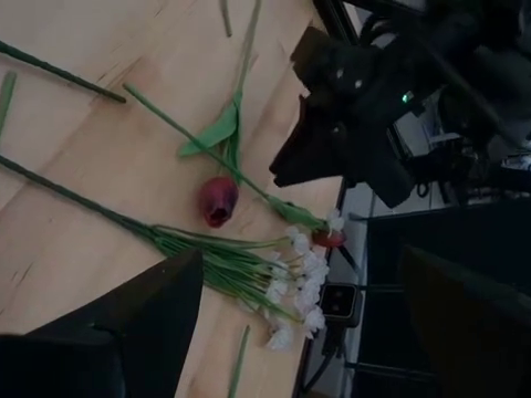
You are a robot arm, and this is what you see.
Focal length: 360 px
Mirror the photo across its vertical centre line. From the dark red tulip at 218,191, which way is the green stem at 9,81 now, right or left?
Right.
Would telling the robot to swing its gripper rightward in the camera frame send it away from it or toward it, with respect to the green stem at 9,81?
Away from it.
Sweeping a ruler's edge top-to-bottom across the picture, which object does it meet first, the green stem at 9,81 or the dark red tulip at 218,191?
The green stem.
